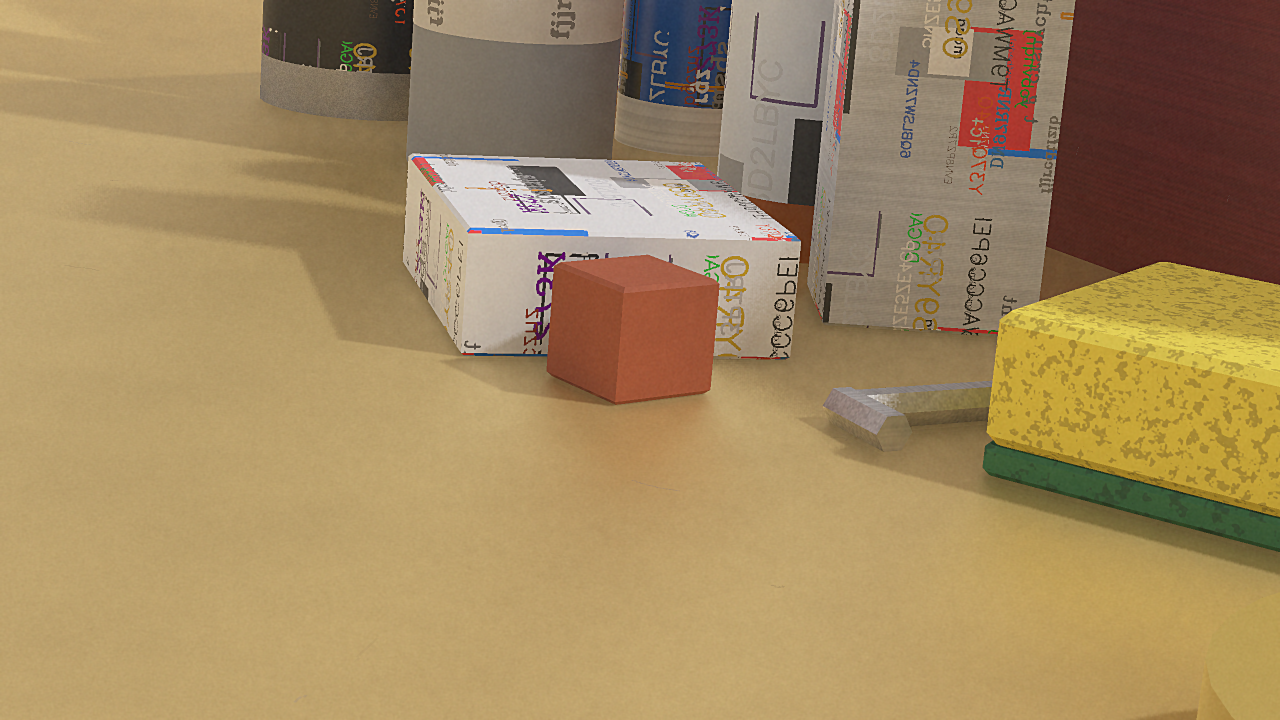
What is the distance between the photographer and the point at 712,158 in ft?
2.585

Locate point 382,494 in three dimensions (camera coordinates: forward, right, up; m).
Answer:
(0.448, -0.045, -0.023)

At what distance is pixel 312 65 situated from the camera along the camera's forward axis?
2.637ft

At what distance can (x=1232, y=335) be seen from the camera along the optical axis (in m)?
0.476

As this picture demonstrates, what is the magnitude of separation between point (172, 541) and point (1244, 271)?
0.314m

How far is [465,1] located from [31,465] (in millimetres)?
296

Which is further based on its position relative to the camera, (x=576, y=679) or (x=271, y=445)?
(x=271, y=445)

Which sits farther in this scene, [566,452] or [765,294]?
[765,294]

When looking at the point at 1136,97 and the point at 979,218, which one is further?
the point at 1136,97

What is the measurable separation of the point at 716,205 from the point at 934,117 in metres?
0.053

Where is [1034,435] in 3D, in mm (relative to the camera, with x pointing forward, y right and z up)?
(479, 73, -14)

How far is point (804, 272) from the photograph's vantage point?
64.4cm

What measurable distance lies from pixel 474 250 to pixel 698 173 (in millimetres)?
95

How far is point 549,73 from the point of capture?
718mm

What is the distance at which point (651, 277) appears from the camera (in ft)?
1.700

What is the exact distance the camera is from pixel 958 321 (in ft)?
1.943

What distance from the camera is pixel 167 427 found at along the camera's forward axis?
1.563ft
